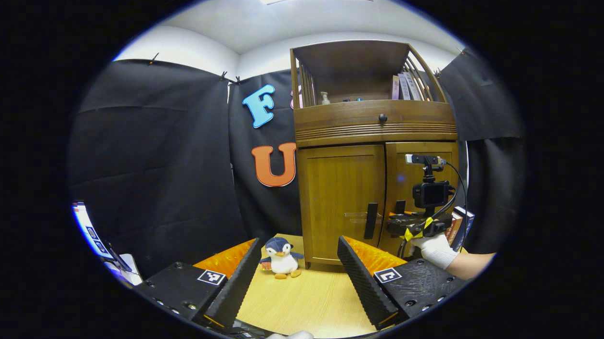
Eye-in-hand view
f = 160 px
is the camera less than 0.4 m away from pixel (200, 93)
no
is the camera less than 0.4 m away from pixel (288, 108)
no
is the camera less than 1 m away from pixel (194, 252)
yes
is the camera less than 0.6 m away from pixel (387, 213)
yes
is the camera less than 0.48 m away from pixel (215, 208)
no
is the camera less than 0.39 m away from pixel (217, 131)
no
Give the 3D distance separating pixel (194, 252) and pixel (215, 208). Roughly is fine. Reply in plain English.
About 0.34 m apart.
